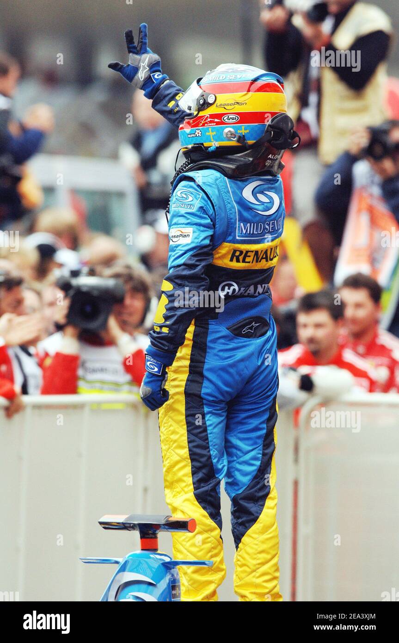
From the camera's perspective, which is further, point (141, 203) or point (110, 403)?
point (141, 203)

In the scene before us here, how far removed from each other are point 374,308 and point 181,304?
593cm

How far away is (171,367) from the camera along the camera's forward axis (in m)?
6.60

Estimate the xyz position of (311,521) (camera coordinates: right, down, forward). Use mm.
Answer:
(492, 879, 8375)

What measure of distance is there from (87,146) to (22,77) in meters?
1.06

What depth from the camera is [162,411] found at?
21.7ft

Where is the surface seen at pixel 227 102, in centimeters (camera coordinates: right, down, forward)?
(10, -75, 647)

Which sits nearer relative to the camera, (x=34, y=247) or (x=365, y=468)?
(x=365, y=468)

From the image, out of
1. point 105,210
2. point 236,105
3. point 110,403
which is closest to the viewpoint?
point 236,105

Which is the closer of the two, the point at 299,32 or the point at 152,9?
the point at 299,32

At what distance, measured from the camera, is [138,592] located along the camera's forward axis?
229 inches

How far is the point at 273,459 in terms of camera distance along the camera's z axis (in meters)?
6.91

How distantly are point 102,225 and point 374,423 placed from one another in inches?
493

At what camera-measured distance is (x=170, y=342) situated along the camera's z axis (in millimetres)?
6172

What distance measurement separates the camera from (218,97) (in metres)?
6.49

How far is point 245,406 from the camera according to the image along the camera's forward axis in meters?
6.74

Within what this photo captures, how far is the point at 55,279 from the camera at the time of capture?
897cm

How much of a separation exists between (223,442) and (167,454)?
201 millimetres

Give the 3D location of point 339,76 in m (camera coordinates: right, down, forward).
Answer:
(1.00, -1.76, 13.65)

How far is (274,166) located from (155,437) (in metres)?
1.94

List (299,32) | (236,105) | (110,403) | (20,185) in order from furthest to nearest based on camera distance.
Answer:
(20,185), (299,32), (110,403), (236,105)

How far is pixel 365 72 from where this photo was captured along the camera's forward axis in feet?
44.3
